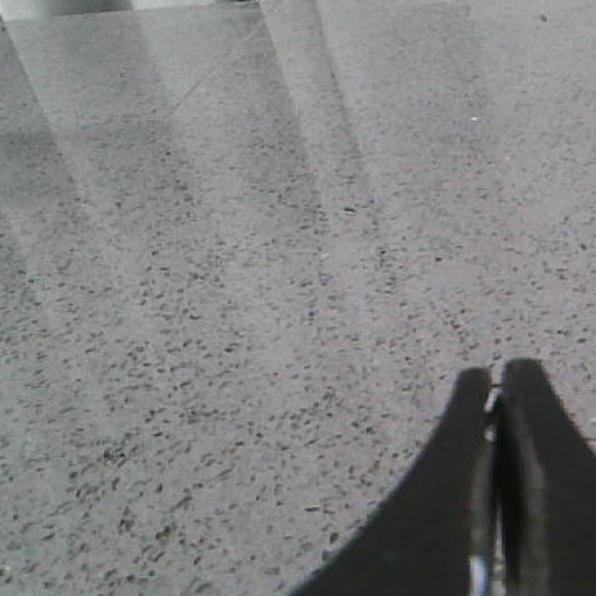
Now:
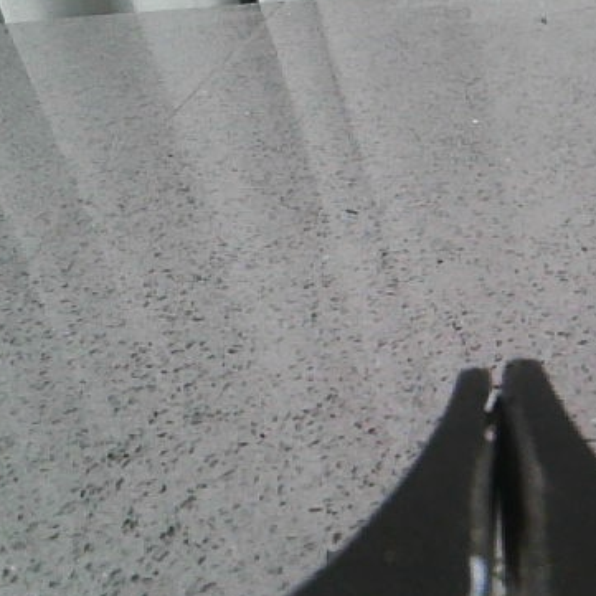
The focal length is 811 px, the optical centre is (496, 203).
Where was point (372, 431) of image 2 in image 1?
[369, 431]
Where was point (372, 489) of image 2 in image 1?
[369, 489]
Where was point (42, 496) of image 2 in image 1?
[37, 495]
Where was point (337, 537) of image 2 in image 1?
[334, 537]
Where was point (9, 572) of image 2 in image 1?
[3, 572]
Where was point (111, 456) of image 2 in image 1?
[107, 456]
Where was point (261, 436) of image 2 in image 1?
[258, 436]
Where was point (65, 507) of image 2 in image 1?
[60, 507]
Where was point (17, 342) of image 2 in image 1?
[13, 341]
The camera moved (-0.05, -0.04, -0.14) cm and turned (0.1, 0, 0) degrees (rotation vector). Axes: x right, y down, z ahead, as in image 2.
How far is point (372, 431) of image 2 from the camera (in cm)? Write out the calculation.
Same point in image 1: (369, 431)
Lens distortion: small
Without the rotation = (369, 431) rotated by (-0.1, 0, 0) degrees = (369, 433)
Disparity in x = 369 - 372 = -3 px, too small to triangulate
Depth by eye ≈ 22.0 cm
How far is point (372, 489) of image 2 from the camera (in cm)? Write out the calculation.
Same point in image 1: (369, 489)
Lens distortion: small
Without the rotation = (369, 489) rotated by (-0.1, 0, 0) degrees = (369, 491)
Disparity in x = 369 - 372 = -3 px, too small to triangulate
Depth by eye ≈ 20.3 cm
